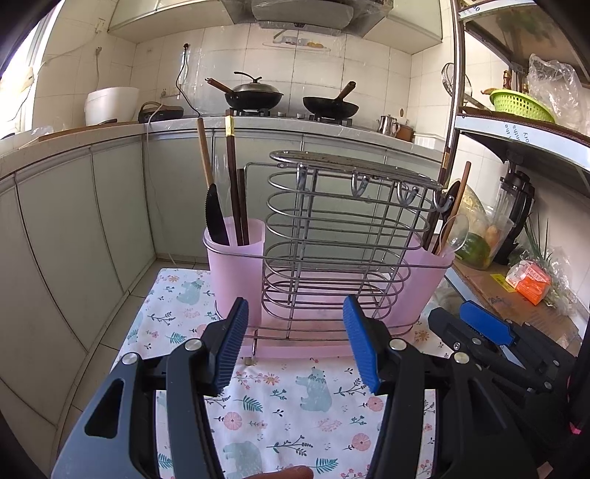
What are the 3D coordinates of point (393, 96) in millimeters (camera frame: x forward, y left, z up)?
(1248, -685, 1035)

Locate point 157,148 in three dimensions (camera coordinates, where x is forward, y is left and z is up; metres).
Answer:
(0.852, 0.645, 0.442)

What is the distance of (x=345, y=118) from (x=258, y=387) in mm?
1244

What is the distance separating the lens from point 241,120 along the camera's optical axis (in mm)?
832

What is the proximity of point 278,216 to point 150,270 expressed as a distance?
0.767 meters

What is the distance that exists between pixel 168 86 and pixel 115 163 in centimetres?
91.3

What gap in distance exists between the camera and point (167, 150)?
34.06 inches

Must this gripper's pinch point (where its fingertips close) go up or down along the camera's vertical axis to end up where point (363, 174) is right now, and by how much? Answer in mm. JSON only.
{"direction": "up", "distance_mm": 85}

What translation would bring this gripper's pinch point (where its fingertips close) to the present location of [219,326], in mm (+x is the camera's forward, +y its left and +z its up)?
(-42, 32, -1)

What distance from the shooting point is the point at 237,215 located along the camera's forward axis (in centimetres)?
22.5

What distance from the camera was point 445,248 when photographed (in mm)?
230

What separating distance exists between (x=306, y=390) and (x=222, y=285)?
156mm

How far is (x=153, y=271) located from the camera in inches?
41.87

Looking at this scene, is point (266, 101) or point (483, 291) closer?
point (483, 291)

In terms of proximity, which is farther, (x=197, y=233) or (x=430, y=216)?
(x=197, y=233)

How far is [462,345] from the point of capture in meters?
0.099

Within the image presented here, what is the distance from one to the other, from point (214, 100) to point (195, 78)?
23.4 centimetres

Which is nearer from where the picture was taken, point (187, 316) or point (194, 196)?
point (187, 316)

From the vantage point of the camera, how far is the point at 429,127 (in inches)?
41.98

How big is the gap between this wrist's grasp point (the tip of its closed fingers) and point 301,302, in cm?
18.3

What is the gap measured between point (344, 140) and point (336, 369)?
2.958 feet

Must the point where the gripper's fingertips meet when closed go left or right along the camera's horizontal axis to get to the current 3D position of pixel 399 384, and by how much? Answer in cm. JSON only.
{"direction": "right", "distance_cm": 3.2}

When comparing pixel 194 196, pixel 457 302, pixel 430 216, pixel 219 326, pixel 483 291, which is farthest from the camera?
pixel 194 196

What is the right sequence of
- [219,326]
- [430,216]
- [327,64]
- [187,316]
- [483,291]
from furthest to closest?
[327,64] → [483,291] → [187,316] → [430,216] → [219,326]

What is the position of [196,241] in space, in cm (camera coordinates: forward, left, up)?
(110.5, 51.5, 0.7)

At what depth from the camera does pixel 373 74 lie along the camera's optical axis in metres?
1.174

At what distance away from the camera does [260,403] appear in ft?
0.673
